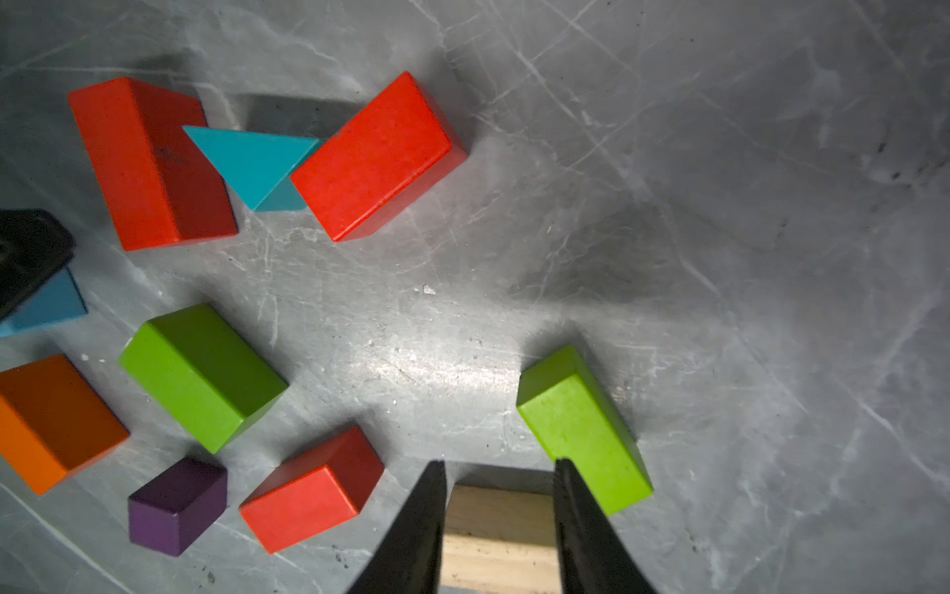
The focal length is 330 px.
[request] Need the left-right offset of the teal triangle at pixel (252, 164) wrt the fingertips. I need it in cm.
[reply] Maybe 9.1 centimeters to the left.
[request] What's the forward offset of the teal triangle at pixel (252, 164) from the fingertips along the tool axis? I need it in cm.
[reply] It's 7.2 centimeters.
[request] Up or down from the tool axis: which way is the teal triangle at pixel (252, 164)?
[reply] The gripper should go up.
